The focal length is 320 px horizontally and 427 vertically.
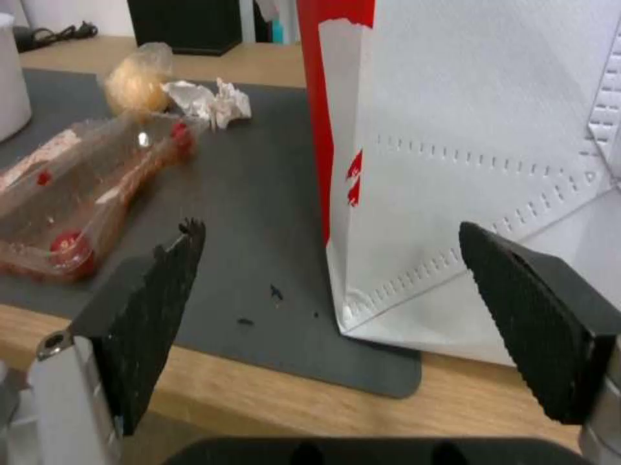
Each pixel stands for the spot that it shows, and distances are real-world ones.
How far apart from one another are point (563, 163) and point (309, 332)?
0.144 metres

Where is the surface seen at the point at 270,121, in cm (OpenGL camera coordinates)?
(-5.2, 11.1, -41.2)

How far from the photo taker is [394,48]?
13.0 cm

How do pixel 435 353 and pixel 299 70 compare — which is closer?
pixel 435 353

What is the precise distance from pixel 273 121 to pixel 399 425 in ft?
1.062

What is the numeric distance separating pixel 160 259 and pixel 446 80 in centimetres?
11.8

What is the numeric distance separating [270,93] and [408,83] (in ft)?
1.259

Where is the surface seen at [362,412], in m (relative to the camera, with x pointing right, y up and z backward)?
(0.028, -0.072, -0.168)

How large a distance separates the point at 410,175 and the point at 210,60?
1.941 ft

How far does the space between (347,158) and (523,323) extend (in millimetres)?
95

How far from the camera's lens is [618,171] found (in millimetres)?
120

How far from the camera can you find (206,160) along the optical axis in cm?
34.4

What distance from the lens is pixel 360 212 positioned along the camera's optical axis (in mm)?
164

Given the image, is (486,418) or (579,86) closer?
(579,86)

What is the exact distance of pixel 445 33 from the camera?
4.79 inches

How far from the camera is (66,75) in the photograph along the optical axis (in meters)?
0.572

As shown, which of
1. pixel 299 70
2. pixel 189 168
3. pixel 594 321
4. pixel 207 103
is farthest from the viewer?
pixel 299 70

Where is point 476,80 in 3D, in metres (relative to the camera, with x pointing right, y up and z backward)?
(0.066, 0.046, -0.124)

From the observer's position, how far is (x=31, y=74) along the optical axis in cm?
58.2

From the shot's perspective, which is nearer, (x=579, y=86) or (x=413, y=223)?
(x=579, y=86)

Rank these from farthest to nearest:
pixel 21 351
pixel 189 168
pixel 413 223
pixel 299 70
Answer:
pixel 299 70 > pixel 189 168 > pixel 21 351 > pixel 413 223

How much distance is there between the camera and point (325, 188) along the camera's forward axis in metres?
0.196

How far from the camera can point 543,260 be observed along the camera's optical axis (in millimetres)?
92
